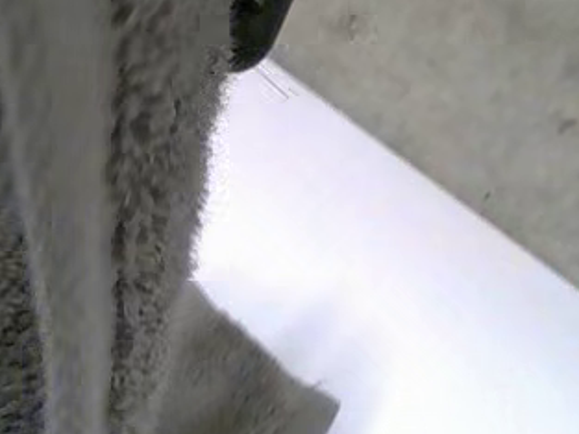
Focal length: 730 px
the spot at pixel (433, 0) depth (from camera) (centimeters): 65.4
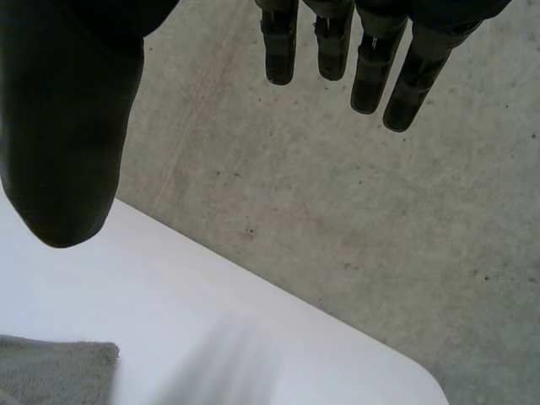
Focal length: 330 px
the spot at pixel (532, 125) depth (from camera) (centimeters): 56.5
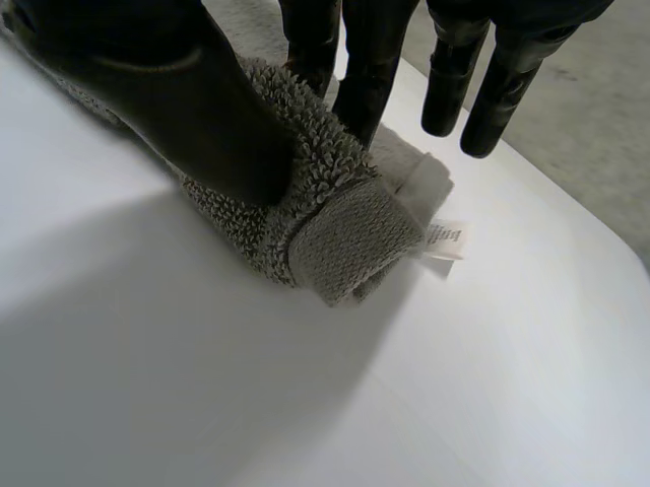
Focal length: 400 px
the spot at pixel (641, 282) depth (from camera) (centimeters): 44.2
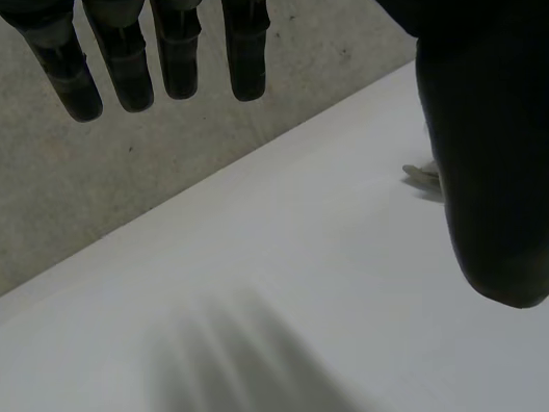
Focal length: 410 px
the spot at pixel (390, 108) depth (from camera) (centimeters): 60.6
